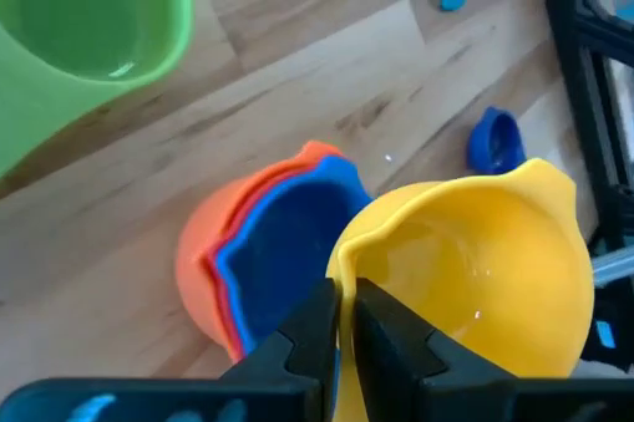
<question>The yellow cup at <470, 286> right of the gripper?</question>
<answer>Yes.</answer>
